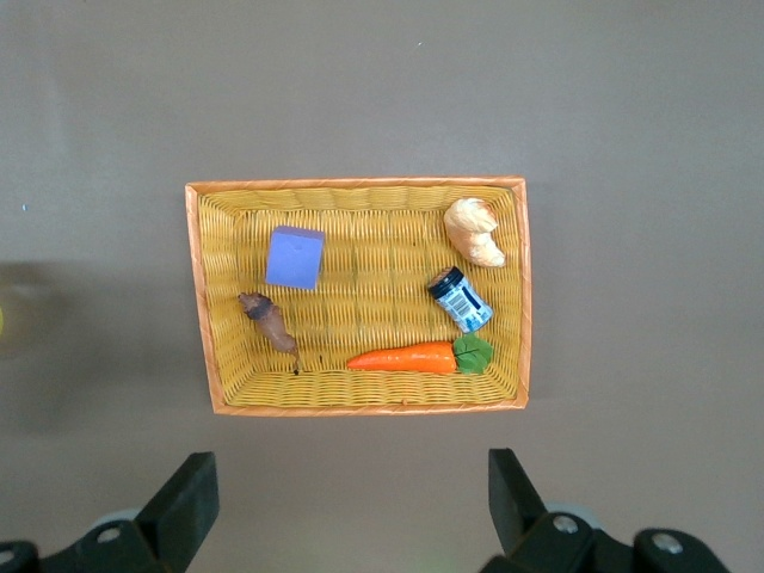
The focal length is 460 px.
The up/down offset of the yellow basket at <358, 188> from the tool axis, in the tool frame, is 0.131 m up.
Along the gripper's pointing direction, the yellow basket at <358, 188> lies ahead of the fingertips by 0.386 m.
